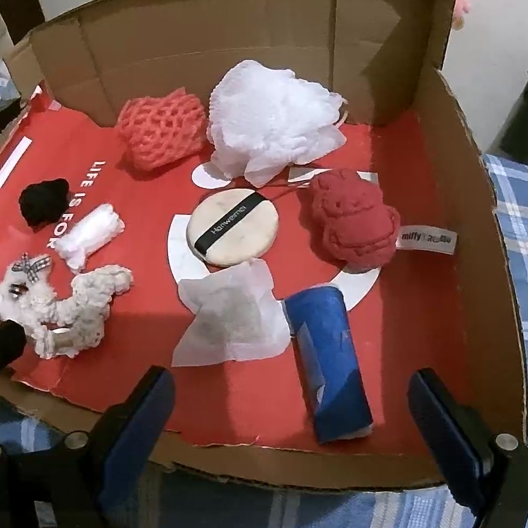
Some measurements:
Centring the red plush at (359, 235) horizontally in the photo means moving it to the left.
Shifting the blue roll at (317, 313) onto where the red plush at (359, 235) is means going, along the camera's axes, 23 mm right, 40 mm up and 11 mm forward.
